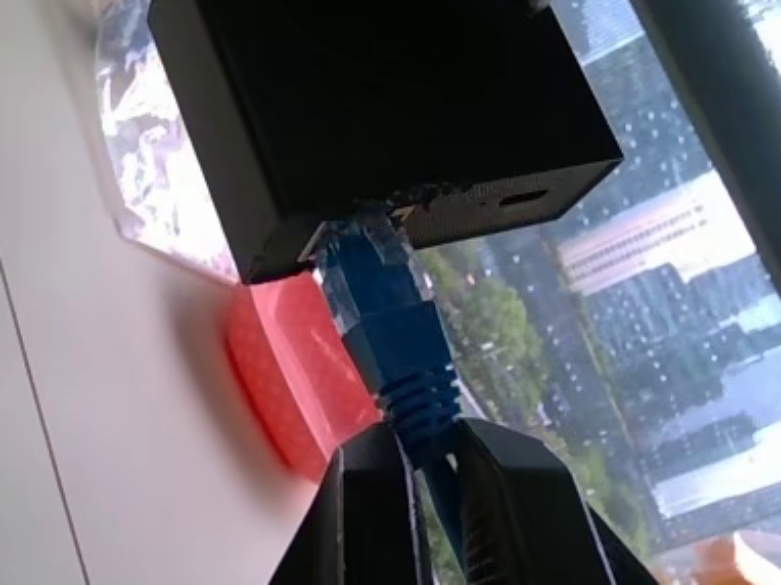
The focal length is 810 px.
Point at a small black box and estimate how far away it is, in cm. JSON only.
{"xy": [354, 66], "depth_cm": 10.1}
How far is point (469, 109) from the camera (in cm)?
10.4
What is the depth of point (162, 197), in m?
0.49
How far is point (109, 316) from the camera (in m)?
0.41
